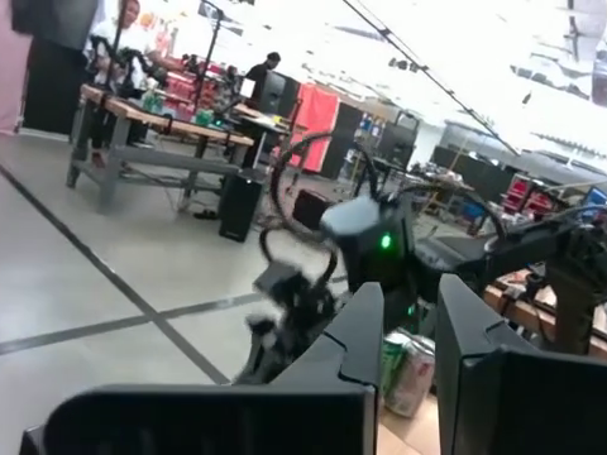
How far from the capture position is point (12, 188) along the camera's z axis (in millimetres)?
3257

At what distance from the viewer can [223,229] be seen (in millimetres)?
3835

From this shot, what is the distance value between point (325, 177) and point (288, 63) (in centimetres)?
168.8

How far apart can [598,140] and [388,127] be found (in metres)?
2.61

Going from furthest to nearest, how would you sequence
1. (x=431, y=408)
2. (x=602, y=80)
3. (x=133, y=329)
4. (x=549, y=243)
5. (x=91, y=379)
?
(x=602, y=80), (x=133, y=329), (x=91, y=379), (x=431, y=408), (x=549, y=243)

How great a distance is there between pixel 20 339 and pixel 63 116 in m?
3.66

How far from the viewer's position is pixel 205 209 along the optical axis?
162.69 inches

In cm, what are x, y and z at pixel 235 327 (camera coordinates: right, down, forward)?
(-38.6, 58.6, 243.1)

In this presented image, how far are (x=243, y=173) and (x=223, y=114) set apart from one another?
825 mm

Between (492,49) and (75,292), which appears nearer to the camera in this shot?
(75,292)

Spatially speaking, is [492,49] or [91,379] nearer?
[91,379]

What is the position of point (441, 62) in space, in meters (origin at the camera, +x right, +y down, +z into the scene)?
(1.835, -2.183, 5.254)

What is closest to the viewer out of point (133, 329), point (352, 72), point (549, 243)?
point (549, 243)

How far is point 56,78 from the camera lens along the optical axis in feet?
14.89

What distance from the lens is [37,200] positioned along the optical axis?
10.619 ft

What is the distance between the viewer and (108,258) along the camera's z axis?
8.973 feet

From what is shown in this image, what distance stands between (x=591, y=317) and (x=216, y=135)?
353.8 centimetres

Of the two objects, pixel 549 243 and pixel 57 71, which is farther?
pixel 57 71

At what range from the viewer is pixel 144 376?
1.83 metres

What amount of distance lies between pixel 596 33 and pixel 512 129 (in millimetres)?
1476

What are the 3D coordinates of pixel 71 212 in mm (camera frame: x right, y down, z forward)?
(-1712, -107, 3217)

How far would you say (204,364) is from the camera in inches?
79.76

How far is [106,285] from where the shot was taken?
95.56 inches
